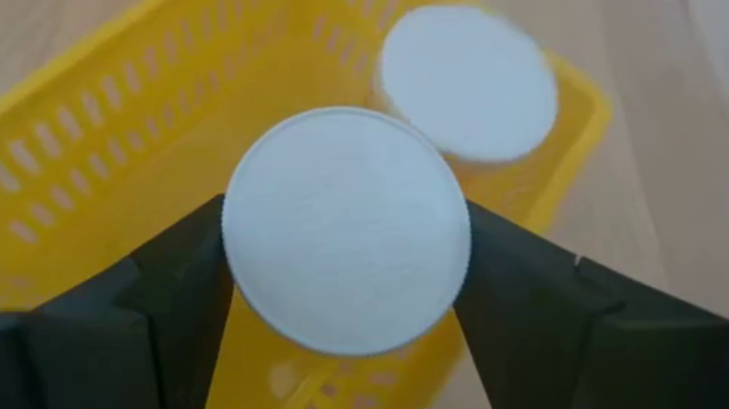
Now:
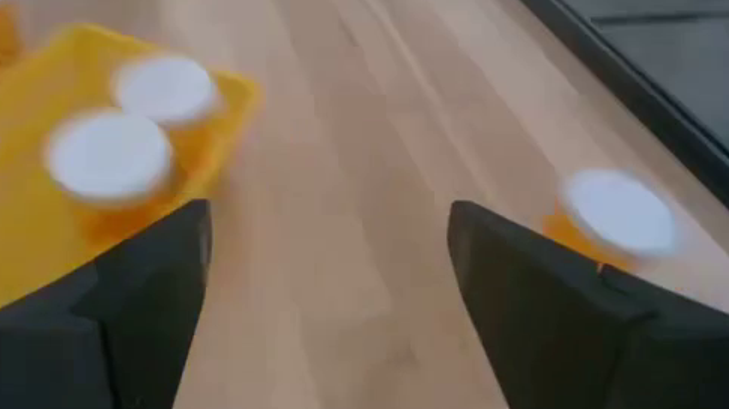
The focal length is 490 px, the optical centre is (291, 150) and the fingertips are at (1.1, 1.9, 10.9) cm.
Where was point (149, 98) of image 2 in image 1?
[432, 90]
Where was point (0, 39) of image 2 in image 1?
out of view
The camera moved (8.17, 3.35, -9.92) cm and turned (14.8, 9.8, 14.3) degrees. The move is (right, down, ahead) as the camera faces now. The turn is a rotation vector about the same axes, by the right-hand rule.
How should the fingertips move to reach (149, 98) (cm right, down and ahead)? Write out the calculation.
In image 1: (432, 90)
Lens distortion: small
Corrected for the turn = (432, 90) rotated by (-14.8, -9.8, -14.3) degrees = (342, 195)
Parallax in x = 342 - 149 = 193 px
Pixels from centre = 342 - 291 = 51 px
Depth = (focal length × move right - pixels from centre × move ahead) / parallax = (490 × 8.17 - 51 × (-9.92)) / 193 = (4003.3 - (-505.92)) / 193 = 4509.22 / 193 = 23.4 cm
Right of the camera = (x - centre x) × depth / focal length = (149 - 291) × 23.4 / 490 = -6.8 cm
Down from the camera = (y - centre y) × depth / focal length = (98 - 150) × 23.4 / 490 = -2.5 cm
From the fingertips = (right, down, depth) - fingertips = (-6.8, -2.5, 23.4) - (1.1, 1.9, 10.9) = (-7.9, -4.4, 12.5) cm
Between the fingers? no
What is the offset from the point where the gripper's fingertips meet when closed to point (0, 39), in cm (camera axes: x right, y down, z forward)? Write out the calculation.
In image 1: out of view, so can't triangulate
Depth by eye ≈ 28.7 cm
Right of the camera ≈ -17.2 cm
Down from the camera ≈ -6.6 cm
From the fingertips = (right, down, depth) - fingertips = (-17.2, -6.6, 28.7) - (1.1, 1.9, 10.9) = (-18.3, -8.5, 17.8) cm
Between the fingers? no
